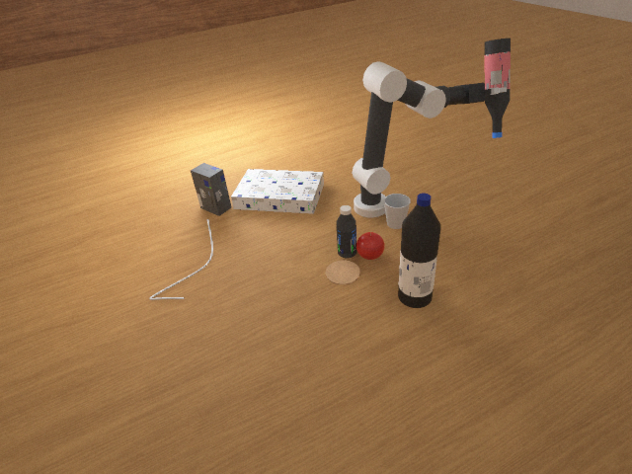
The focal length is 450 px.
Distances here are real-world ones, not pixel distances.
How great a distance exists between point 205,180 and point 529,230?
1.02m

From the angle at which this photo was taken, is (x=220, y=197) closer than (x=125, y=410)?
No

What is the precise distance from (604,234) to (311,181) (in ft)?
3.02

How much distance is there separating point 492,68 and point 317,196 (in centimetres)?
68.5

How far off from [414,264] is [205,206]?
80.5 centimetres

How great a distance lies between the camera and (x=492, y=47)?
4.574 feet

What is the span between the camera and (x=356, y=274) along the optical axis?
125.8 cm

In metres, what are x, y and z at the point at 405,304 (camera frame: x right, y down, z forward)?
(0.230, 0.174, 1.158)

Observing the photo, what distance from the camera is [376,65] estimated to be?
1249 millimetres

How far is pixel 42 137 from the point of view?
2.17 metres

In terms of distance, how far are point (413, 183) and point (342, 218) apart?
0.48 m

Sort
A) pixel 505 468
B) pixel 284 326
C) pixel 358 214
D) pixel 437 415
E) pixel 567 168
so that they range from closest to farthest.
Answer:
1. pixel 505 468
2. pixel 437 415
3. pixel 284 326
4. pixel 358 214
5. pixel 567 168

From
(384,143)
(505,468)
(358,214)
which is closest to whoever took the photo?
(505,468)

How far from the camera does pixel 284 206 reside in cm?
151.3

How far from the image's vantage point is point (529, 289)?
46.09 inches

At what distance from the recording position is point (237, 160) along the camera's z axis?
1843mm

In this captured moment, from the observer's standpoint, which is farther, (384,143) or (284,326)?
(384,143)

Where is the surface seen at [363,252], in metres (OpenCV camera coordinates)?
(0.135, 0.043, 1.268)

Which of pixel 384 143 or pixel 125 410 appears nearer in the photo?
pixel 125 410

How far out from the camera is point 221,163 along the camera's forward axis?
1.83 metres

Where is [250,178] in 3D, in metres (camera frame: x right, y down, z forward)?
(-0.236, -0.211, 1.618)

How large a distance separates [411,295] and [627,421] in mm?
494

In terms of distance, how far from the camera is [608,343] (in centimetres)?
102.6
